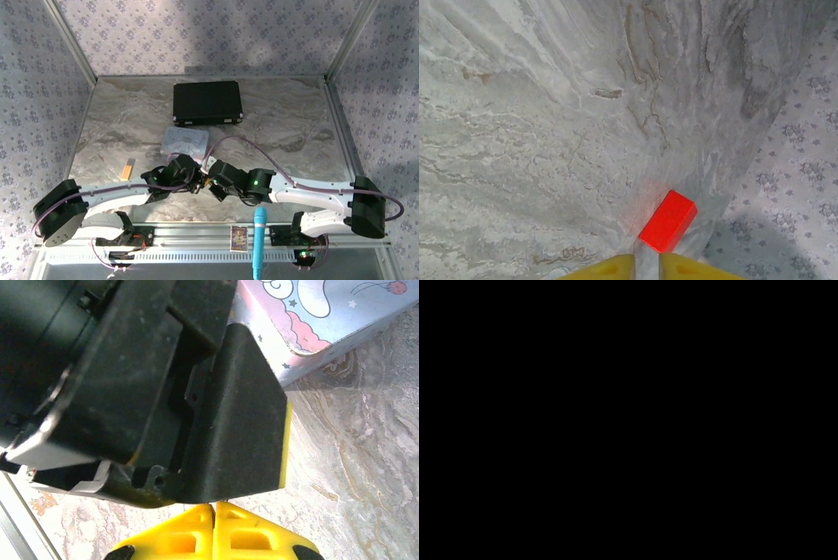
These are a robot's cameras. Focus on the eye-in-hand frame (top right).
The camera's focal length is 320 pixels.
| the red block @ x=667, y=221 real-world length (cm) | 6.0 |
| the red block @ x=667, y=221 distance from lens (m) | 0.322 |
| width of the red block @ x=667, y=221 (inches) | 1.5 |
